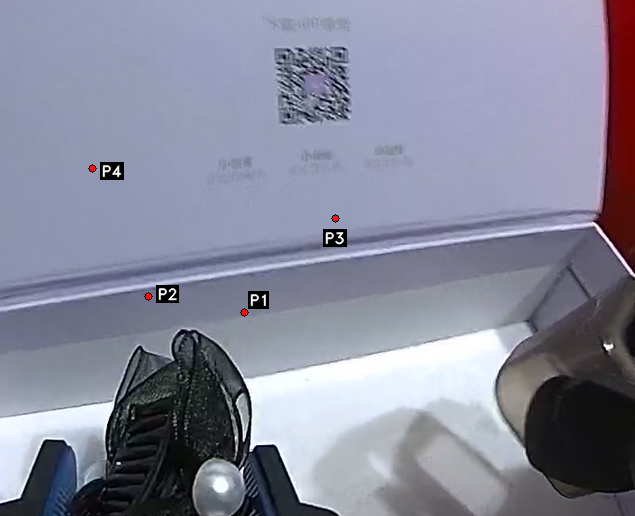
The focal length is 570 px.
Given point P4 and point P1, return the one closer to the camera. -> Closer: point P4
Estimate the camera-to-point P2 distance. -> Roughly 0.141 m from the viewpoint.
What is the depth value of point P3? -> It's 0.152 m away.
